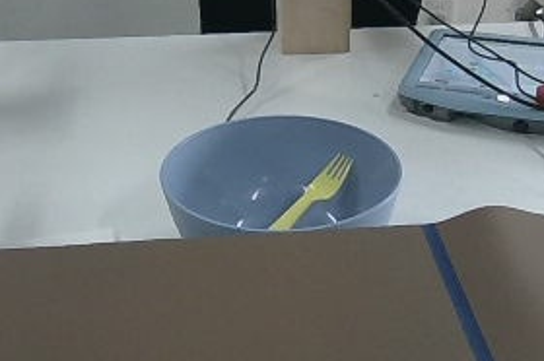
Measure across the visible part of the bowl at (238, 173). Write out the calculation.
Real span: about 19.5 cm
Edges: (160, 181), (400, 166)
Span in the image = sqrt((400 - 160)^2 + (181 - 166)^2) = 240 px
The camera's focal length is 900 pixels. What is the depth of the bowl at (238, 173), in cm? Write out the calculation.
Depth = focal length * real span / span in the image = 900 * 19.5 / 240 = 73.1 cm
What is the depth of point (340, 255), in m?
0.615
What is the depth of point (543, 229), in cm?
64.0
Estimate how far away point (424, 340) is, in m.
0.537
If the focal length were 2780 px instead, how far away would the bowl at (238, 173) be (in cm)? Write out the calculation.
Depth = focal length * real span / span in the image = 2780 * 19.5 / 240 = 225.9 cm
